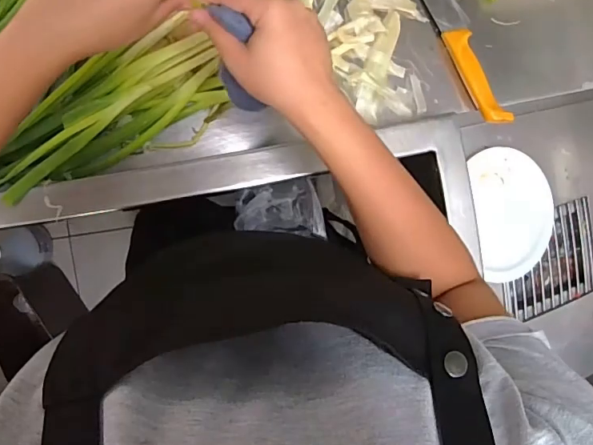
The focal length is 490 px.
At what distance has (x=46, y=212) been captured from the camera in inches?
18.70

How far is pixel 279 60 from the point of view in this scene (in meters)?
0.334

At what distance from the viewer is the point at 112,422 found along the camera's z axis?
205mm

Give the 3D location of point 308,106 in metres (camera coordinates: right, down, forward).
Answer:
(0.009, -0.081, 0.343)

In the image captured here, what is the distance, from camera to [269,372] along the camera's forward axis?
0.251m

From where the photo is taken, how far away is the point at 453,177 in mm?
554

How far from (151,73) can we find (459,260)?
1.243 ft

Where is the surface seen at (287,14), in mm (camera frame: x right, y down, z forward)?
(-4, -147, 329)

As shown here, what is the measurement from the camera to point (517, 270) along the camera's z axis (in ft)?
2.737

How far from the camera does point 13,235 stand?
1.118 meters

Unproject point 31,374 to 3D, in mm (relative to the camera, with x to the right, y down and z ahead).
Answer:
(-141, 90, 237)

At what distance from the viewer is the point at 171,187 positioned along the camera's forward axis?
50.2cm

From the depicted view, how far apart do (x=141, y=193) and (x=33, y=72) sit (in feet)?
0.843

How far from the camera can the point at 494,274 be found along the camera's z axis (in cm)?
83.4
